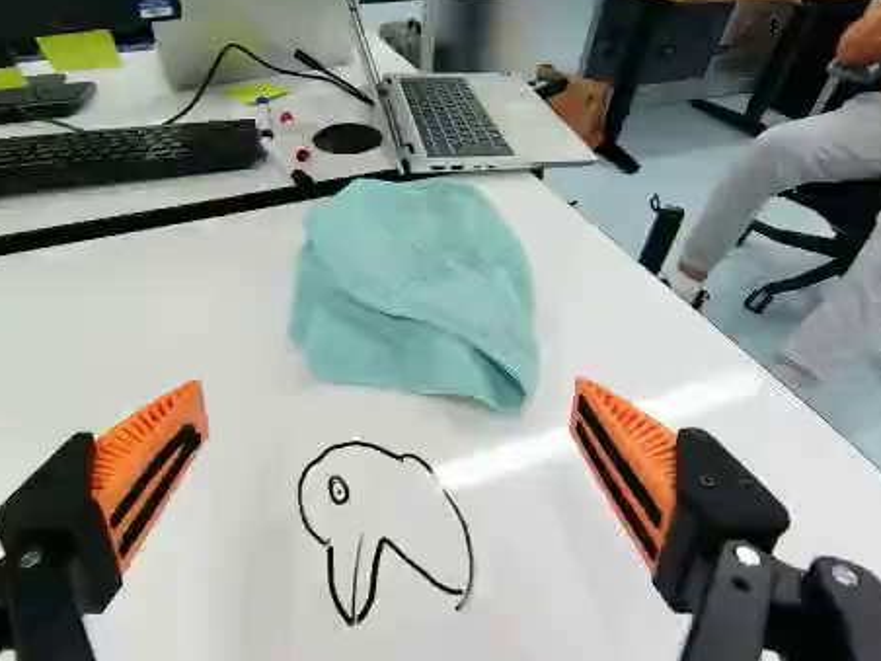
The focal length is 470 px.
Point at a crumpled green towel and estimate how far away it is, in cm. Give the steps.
Pixel: (414, 293)
Opposite edges: (296, 265), (532, 306)
Span in the image = sqrt((532 - 296)^2 + (306 - 265)^2) = 240 px
Actual span: about 19.3 cm
Distance from the camera = focal length * actual span / span in the image = 470 * 19.3 / 240 = 37.8 cm
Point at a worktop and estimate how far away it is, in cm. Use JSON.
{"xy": [172, 318], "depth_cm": 37.4}
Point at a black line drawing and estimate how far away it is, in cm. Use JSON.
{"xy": [383, 544], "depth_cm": 24.8}
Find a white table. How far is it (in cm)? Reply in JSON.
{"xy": [133, 311], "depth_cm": 38.0}
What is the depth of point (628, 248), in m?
1.72
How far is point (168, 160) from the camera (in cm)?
52.1
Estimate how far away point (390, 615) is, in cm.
22.4
